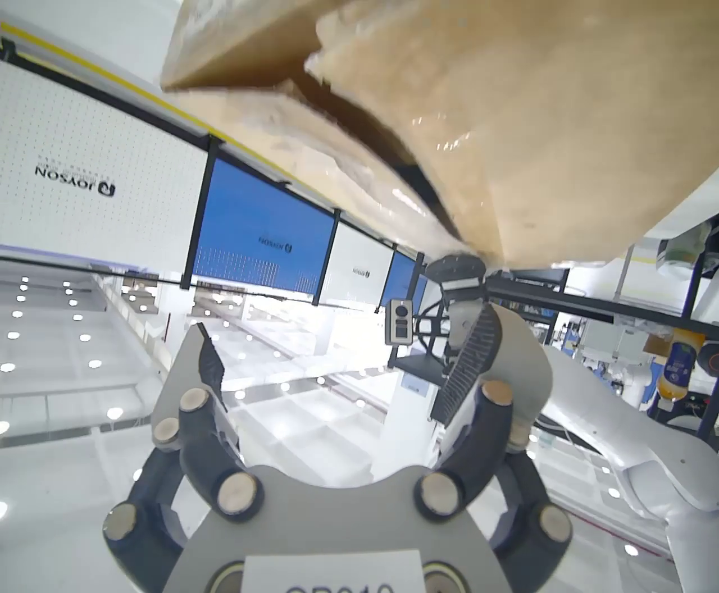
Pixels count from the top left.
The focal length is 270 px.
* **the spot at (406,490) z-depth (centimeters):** 6.0
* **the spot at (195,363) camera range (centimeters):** 9.6
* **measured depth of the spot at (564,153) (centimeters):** 9.4
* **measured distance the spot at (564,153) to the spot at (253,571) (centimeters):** 14.9
